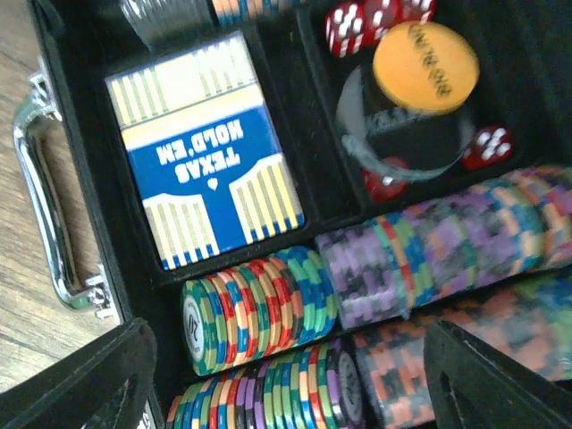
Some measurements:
Q: Find: distance between gripper tips and the teal poker chip seen at (201, 339). Answer in millimeters. A rough figure will do.
A: 60 millimeters
Q: Starting from the current fingertip position, how should the arm move in the gripper frame to reach the black case seen at (88, 42)? Answer in millimeters. A rough figure will do.
A: left by 95 millimeters, then up by 76 millimeters, then forward by 108 millimeters
